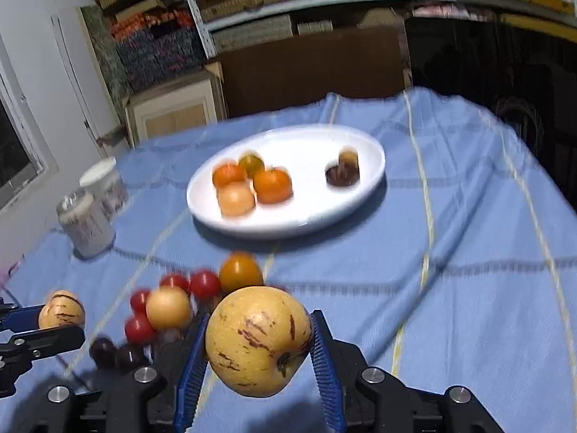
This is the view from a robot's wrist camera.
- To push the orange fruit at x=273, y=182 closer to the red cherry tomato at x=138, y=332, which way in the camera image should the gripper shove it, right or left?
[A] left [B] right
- [A] left
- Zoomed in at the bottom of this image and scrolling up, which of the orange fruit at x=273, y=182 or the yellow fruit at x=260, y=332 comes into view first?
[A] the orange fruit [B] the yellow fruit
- [B] the yellow fruit
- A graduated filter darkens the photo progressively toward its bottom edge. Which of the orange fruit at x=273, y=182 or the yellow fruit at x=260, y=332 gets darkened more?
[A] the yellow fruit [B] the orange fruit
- [A] the yellow fruit
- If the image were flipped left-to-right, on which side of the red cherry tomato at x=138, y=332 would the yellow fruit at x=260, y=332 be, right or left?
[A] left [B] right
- [A] left
